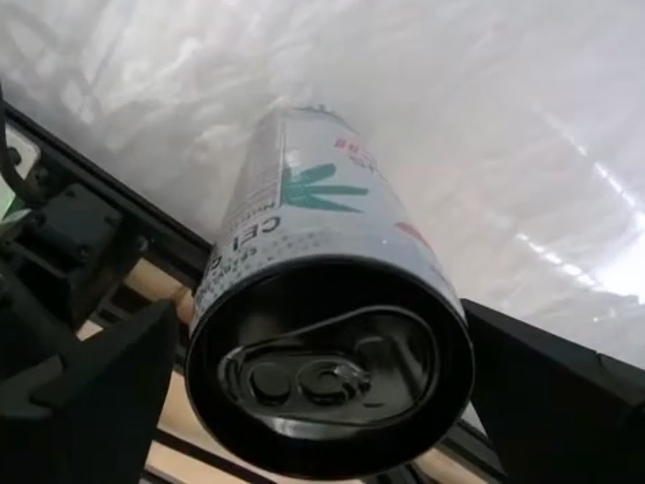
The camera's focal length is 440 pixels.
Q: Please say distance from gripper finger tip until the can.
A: 0.7 inches
